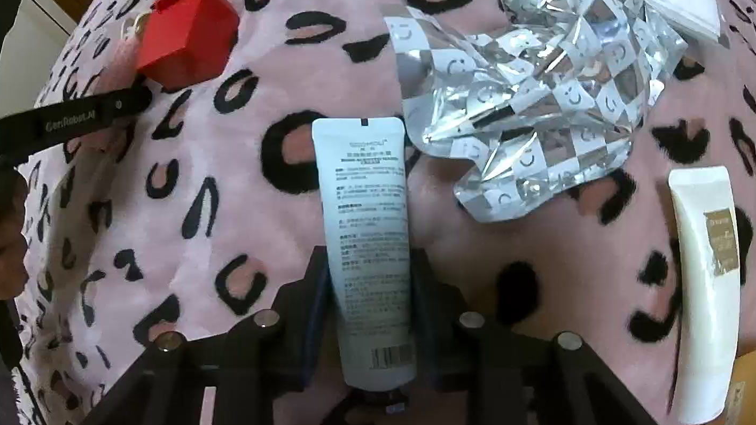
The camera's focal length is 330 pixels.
Pick the nearer of the cream tube near [357, 153] and the silver checkered foil bag.
The silver checkered foil bag
will need to grip the cream tube near [357, 153], how wide is it
0.027 metres
